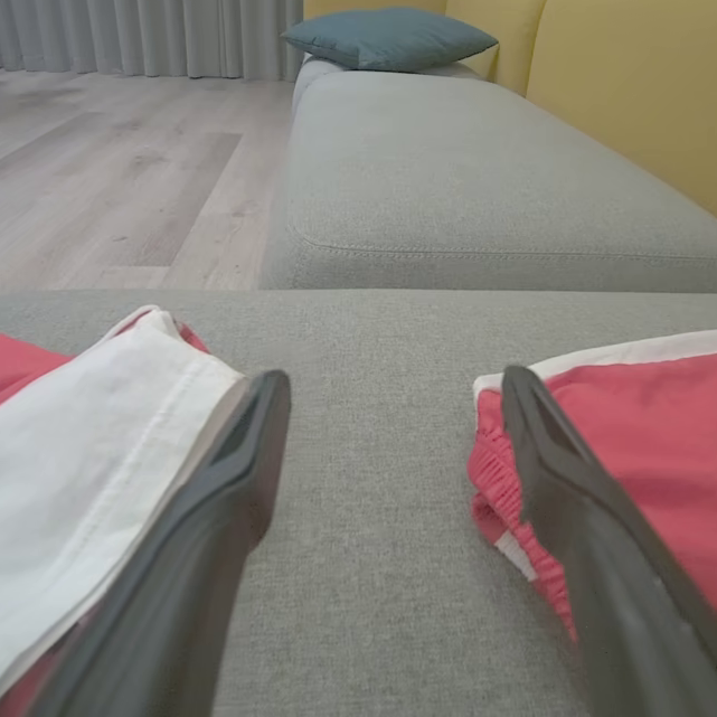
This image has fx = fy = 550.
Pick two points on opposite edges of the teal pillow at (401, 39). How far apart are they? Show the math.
Physical size ≈ 64.4 cm
Endpoints: (284, 39), (496, 39)
Apparent size = 496 - 284 = 212 px
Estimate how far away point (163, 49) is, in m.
3.230
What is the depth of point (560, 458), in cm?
8.2
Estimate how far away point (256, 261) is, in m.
1.249
